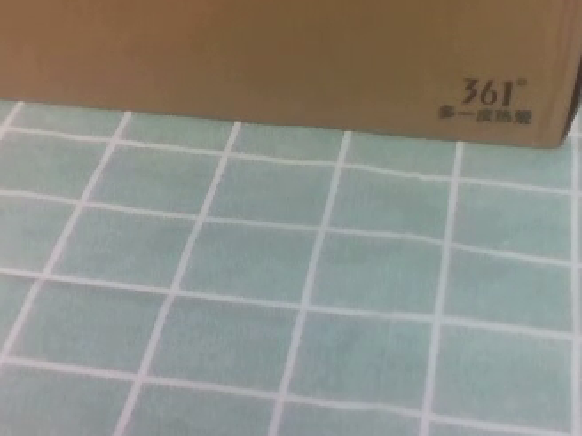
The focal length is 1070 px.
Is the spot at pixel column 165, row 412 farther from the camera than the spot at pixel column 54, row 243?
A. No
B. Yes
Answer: A
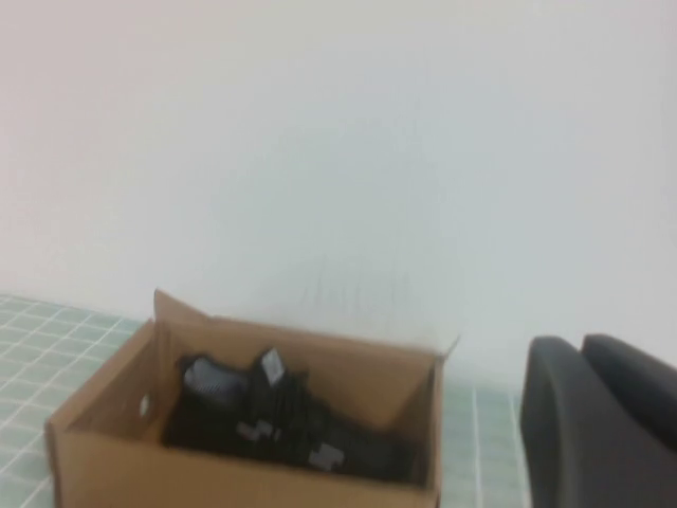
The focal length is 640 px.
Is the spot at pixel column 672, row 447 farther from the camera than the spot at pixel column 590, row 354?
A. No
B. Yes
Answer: A
